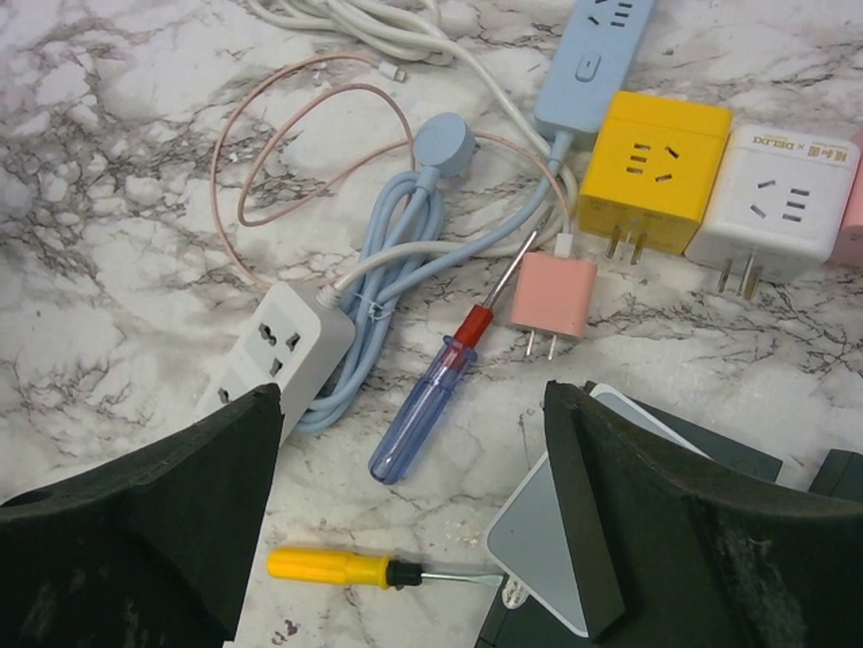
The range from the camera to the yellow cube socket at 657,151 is 10 inches.
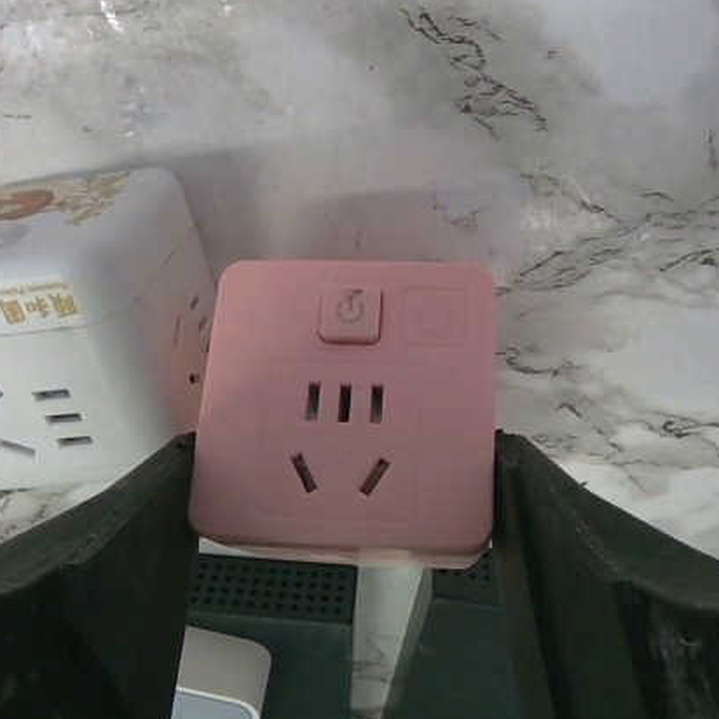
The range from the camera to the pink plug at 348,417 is 5 inches.
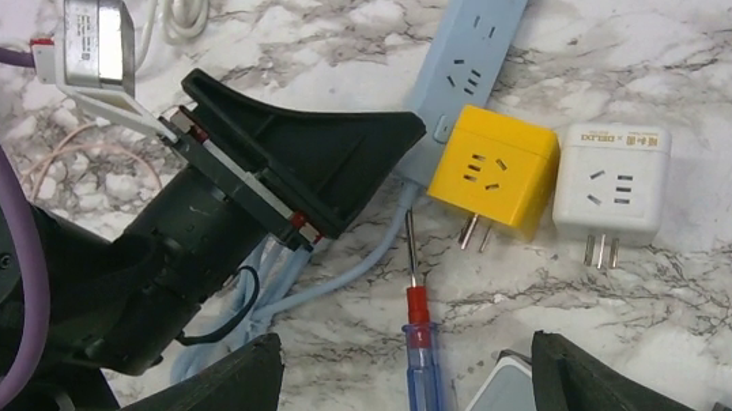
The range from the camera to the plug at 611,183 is 11 inches.
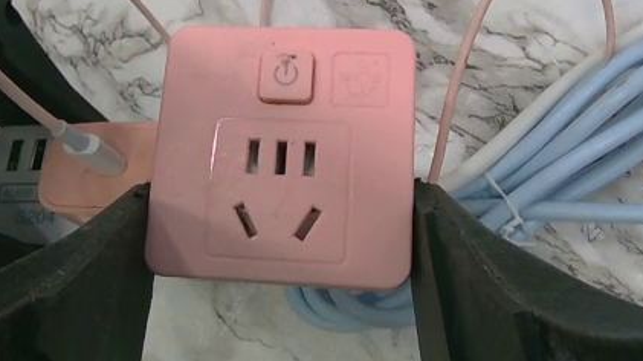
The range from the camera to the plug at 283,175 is 5 inches.
